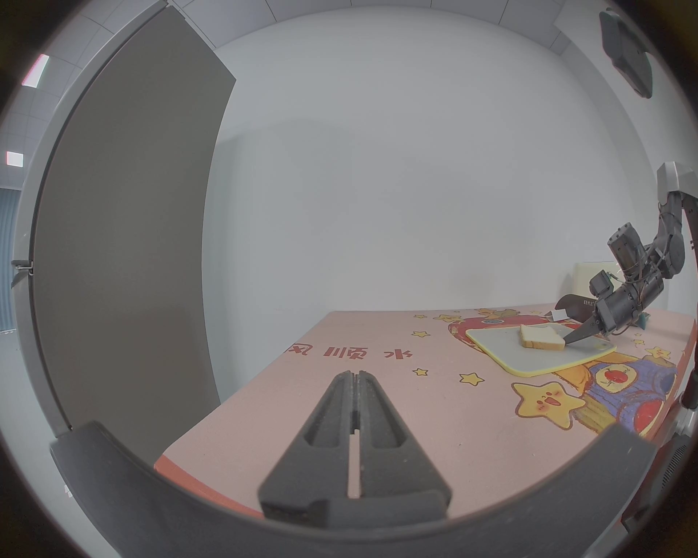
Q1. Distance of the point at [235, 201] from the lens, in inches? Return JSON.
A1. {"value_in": 22.6}

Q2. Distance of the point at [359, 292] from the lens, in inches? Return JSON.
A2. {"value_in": 22.3}

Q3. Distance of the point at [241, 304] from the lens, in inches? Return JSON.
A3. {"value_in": 23.4}

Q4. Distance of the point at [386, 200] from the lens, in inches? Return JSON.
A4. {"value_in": 21.4}

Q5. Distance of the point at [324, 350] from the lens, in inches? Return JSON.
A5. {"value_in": 12.0}

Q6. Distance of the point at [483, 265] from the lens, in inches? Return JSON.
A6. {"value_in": 20.9}

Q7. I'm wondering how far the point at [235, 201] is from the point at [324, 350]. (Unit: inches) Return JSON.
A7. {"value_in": 23.4}

